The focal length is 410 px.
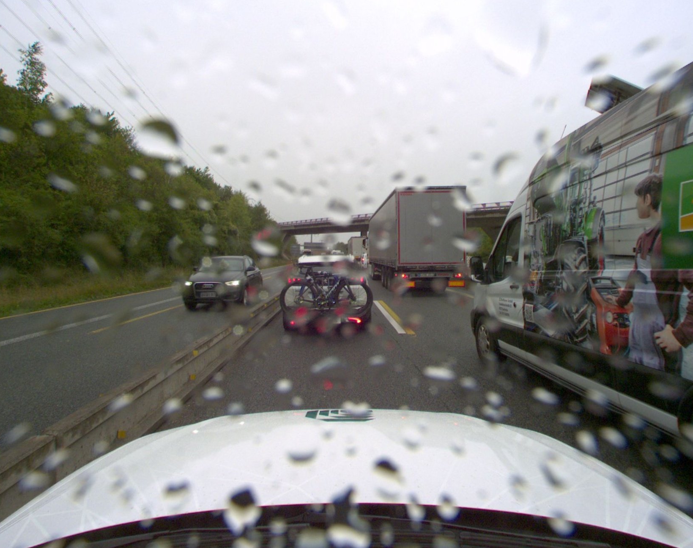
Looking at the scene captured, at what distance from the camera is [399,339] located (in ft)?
24.4

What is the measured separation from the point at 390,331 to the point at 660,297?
209 inches

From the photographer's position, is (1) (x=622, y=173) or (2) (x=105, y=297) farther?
(2) (x=105, y=297)

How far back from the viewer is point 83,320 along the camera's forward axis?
10117 mm

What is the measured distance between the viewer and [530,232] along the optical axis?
14.3ft

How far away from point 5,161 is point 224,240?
25.1 m

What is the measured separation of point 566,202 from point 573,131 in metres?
0.62

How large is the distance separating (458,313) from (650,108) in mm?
8262

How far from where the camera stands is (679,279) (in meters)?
2.48

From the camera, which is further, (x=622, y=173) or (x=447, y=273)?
(x=447, y=273)

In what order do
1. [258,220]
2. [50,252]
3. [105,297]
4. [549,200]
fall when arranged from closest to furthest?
[549,200] < [105,297] < [50,252] < [258,220]

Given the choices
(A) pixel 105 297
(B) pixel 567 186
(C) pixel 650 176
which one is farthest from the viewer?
(A) pixel 105 297

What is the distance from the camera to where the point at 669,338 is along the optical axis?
8.37 ft

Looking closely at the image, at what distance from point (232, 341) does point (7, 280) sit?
14.4 metres

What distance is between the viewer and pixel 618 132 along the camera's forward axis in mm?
3037

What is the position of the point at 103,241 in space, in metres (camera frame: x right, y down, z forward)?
(-13.32, -1.77, 21.96)

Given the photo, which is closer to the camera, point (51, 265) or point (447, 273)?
point (447, 273)

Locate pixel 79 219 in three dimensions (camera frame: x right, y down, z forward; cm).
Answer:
(-1361, -273, 2027)

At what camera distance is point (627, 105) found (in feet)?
9.76

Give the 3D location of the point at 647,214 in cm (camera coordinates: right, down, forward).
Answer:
(194, -39, 270)

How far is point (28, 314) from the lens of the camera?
36.5 feet

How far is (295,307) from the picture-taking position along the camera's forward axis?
736 centimetres

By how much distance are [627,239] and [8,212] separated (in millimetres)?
20106
